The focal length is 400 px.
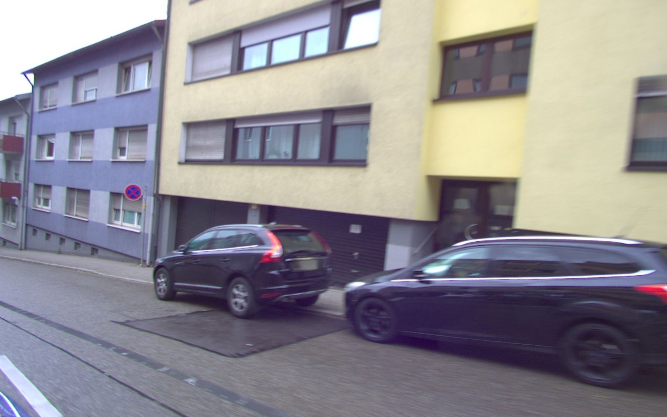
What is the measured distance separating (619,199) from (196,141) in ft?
40.6

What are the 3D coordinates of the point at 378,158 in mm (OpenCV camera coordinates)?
(1023, -1107, 9170)

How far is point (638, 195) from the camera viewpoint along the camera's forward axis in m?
6.21

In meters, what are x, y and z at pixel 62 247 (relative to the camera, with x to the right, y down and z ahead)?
(-14.20, 1.99, 20.92)

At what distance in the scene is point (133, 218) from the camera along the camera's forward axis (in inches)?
668

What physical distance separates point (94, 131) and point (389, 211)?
16.8 m

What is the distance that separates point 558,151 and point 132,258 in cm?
1579

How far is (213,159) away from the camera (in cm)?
1343

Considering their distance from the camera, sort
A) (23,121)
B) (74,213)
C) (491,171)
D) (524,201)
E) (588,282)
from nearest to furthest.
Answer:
(588,282)
(524,201)
(491,171)
(74,213)
(23,121)

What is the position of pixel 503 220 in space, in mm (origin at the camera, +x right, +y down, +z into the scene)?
(3750, 261, 8799)

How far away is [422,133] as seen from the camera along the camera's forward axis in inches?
336

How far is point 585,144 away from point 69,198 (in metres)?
23.0

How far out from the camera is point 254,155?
41.6 ft

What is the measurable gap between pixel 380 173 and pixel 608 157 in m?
4.29

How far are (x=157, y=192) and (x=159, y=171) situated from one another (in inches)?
30.9

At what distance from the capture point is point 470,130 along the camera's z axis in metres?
8.27

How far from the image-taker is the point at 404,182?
8697 mm

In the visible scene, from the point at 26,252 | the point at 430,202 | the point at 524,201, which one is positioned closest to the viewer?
the point at 524,201

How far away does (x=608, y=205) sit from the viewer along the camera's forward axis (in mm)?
6458

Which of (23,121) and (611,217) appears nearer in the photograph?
(611,217)

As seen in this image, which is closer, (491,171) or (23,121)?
(491,171)

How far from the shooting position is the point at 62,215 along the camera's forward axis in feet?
68.5

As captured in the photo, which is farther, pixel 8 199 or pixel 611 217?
pixel 8 199
